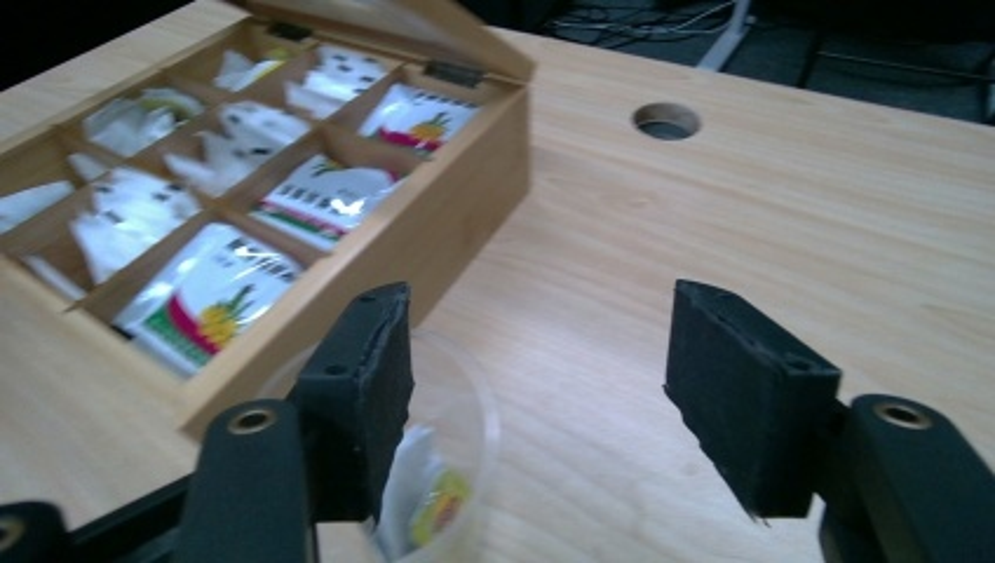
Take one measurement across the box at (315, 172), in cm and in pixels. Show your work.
Real span: about 22.5 cm
Opposite edges: (62, 321), (517, 54)
Span in the image = sqrt((517 - 62)^2 + (321 - 54)^2) = 528 px
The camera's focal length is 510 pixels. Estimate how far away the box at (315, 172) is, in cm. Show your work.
Distance = focal length * real span / span in the image = 510 * 22.5 / 528 = 21.7 cm
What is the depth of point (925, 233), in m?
0.292
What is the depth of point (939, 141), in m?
0.345
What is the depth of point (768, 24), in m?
1.843
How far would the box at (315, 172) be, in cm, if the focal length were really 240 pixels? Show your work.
Distance = focal length * real span / span in the image = 240 * 22.5 / 528 = 10.2 cm
